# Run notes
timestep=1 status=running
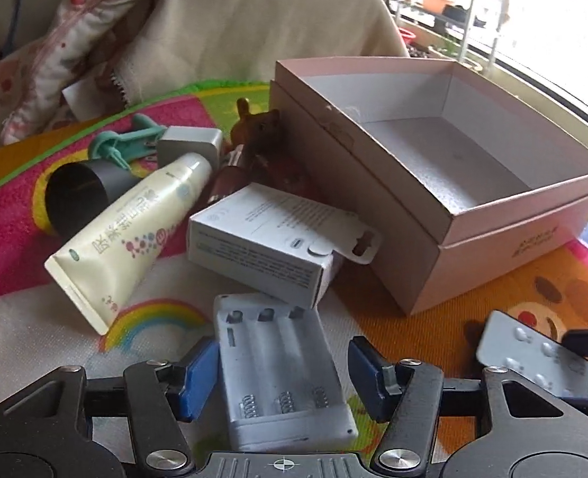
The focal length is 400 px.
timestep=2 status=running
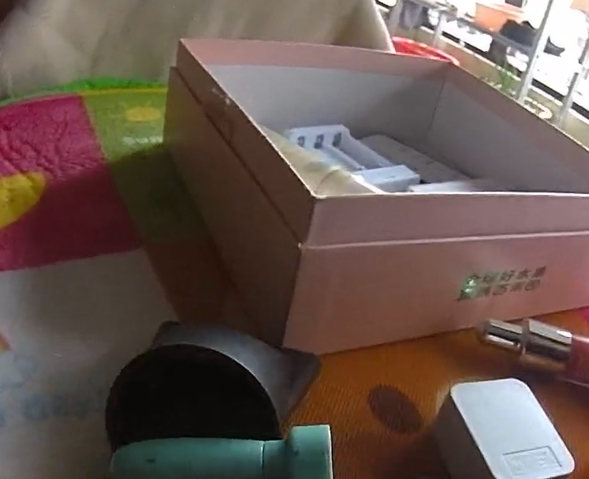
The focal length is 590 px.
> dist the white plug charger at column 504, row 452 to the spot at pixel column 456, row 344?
3.0 inches
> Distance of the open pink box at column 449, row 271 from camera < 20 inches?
Yes
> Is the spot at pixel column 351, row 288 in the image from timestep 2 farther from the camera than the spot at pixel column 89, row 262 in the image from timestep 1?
Yes
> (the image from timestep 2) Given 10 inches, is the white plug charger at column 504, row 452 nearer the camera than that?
Yes
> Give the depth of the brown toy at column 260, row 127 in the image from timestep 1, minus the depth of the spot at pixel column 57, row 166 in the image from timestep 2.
-1.7 inches
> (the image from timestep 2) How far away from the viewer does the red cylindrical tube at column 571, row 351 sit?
8.7 inches
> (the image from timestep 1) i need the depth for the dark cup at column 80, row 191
7.7 inches
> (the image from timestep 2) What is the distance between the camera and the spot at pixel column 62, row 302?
8.7 inches
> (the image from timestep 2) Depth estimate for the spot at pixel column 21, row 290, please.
8.8 inches
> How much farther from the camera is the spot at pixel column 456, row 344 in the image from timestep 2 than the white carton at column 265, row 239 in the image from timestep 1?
2.4 inches
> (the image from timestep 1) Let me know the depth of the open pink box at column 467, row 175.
12.0 inches
